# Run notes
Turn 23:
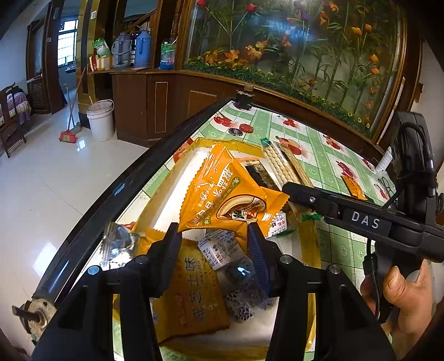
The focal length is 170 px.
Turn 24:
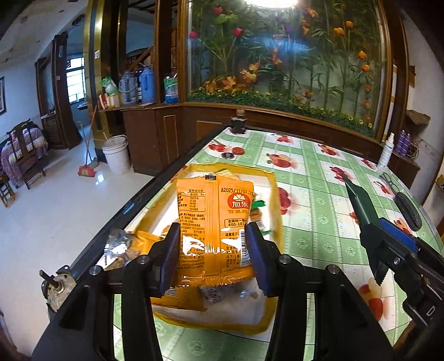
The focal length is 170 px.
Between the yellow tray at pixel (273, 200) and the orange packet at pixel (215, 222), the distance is twenty centimetres.
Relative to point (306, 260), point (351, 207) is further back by nine centimetres.
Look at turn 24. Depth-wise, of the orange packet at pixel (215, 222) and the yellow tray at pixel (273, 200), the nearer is the orange packet.
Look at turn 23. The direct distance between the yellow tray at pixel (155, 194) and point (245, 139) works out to twenty-eight centimetres.
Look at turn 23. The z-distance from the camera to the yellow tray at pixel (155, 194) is eighteen centimetres.
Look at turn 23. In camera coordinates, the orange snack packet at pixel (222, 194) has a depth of eleven centimetres.
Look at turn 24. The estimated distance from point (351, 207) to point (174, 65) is one hundred seventy centimetres.
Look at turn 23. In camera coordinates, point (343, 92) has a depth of ninety-four centimetres.
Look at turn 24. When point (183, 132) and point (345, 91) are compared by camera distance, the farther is point (183, 132).
